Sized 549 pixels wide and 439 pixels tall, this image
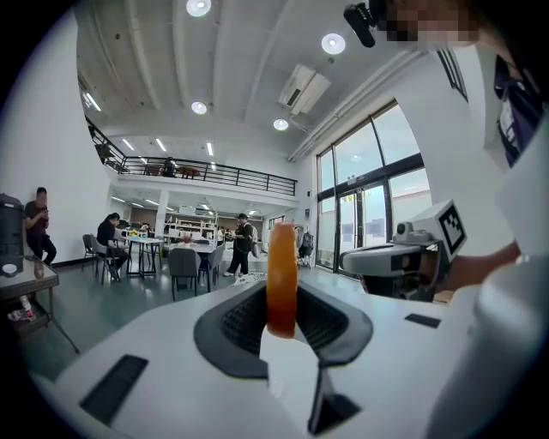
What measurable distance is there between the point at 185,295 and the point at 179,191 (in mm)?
3757

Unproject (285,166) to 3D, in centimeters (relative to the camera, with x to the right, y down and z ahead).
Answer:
(38.3, -232.6, 556.5)

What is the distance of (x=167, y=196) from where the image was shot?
3.795 metres

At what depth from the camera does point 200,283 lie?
2206 mm

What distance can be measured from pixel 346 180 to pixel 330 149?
1510 millimetres

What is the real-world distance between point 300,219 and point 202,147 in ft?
16.724

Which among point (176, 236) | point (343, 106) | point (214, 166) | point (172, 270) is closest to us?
point (172, 270)

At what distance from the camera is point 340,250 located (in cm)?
342.9

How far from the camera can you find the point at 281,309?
3.37 inches

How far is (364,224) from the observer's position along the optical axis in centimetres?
284.8

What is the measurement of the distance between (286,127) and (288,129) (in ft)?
2.934

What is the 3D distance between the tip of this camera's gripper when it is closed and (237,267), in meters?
3.163

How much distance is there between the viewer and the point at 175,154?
456.3 centimetres

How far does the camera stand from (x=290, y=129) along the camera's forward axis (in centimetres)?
470.4

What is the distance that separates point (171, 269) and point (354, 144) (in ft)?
16.447

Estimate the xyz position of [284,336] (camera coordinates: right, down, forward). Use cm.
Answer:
(0.6, 9.7, 8.4)

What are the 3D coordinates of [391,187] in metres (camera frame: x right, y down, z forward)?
(2.528, -0.687, 2.257)

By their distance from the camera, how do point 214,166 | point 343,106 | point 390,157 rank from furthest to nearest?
1. point 214,166
2. point 343,106
3. point 390,157

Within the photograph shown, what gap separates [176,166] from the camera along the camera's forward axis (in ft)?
13.851

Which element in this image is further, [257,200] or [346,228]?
[257,200]

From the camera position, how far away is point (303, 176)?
5.121m

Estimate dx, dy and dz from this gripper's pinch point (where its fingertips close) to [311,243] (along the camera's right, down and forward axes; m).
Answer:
(1.085, 0.742, 3.802)

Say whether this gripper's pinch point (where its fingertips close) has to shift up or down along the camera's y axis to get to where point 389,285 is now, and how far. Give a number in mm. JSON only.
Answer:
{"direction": "down", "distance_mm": 46}

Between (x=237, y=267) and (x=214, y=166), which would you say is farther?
(x=214, y=166)

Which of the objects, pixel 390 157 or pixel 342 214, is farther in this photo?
pixel 342 214

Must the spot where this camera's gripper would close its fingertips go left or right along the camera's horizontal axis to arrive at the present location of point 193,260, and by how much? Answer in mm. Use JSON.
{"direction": "left", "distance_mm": 1115}

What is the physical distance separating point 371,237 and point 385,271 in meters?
3.278
